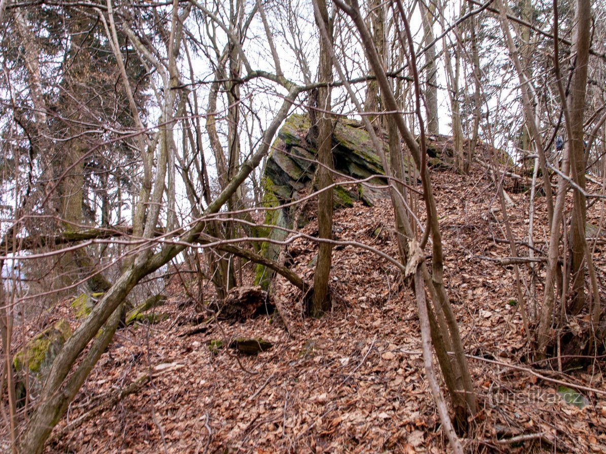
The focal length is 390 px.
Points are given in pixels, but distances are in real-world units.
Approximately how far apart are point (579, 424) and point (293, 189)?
20.8 feet

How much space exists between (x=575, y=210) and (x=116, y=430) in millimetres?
4634

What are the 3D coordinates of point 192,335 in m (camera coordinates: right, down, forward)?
(-1.64, 1.61, 5.76)

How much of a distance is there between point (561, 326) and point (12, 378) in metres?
4.66

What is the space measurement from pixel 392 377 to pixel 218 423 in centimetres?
174

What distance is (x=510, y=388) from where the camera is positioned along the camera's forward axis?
302cm

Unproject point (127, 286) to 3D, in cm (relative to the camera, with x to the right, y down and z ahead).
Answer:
(-176, 60, 390)

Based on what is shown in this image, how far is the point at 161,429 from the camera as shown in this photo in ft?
12.4

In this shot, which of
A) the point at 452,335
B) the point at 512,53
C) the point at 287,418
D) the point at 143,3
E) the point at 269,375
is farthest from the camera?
the point at 143,3

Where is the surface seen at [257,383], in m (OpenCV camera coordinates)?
(-0.51, 1.73, 4.30)

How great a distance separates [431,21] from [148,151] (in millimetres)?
4913

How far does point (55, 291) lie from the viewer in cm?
152

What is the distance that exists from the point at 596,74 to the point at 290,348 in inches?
178

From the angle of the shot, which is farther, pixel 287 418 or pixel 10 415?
pixel 287 418

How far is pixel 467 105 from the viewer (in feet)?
16.0

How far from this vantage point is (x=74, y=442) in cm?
383

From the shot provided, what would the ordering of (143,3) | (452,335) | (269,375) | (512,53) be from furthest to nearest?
(143,3)
(269,375)
(512,53)
(452,335)

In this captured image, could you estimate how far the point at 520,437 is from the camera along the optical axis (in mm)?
2580

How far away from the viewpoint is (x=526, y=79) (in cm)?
304

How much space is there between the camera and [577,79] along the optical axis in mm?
2937

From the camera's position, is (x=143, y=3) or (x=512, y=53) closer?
(x=512, y=53)

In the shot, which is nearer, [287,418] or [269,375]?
[287,418]

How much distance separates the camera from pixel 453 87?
731cm
